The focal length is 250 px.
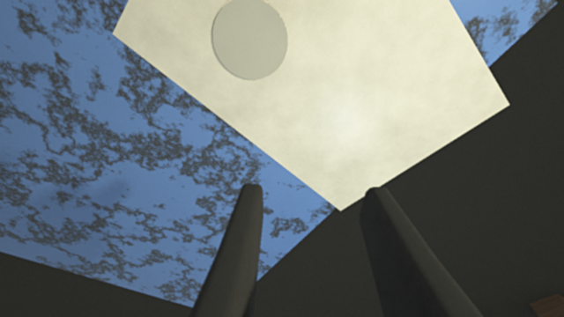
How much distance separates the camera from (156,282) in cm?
61.2

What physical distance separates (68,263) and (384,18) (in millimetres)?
789

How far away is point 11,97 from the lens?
0.343 m

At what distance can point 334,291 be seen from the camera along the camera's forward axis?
1.850 metres

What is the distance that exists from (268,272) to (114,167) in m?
1.547

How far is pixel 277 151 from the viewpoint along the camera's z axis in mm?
381

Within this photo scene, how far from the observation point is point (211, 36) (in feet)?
0.955

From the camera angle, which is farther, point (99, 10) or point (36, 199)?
point (36, 199)

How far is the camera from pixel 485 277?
1697mm

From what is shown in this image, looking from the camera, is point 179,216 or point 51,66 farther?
point 179,216

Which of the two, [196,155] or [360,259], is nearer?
[196,155]

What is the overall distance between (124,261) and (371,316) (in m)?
2.156

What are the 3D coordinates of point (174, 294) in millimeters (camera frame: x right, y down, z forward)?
(-278, 354, 645)

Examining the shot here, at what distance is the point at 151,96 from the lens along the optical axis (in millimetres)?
336

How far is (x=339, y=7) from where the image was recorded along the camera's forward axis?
27.1 centimetres

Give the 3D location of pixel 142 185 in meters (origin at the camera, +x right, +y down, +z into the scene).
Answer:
(-0.242, 0.047, 0.430)

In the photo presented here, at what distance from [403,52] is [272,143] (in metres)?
0.204

